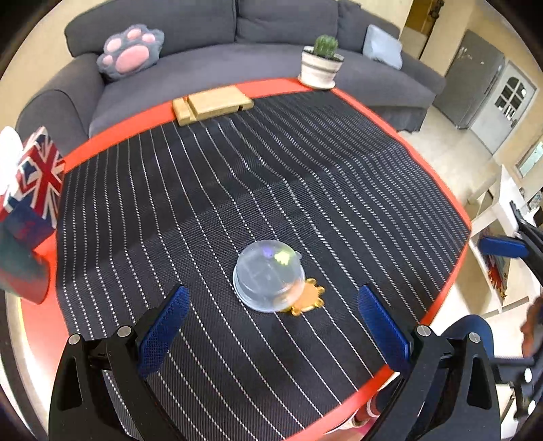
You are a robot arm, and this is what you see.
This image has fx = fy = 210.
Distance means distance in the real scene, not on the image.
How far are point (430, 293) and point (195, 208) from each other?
28.8 cm.

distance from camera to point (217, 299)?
16.8 cm.

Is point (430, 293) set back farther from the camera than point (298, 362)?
Yes.

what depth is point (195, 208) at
20.1 cm.

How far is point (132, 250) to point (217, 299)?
9.7 cm.

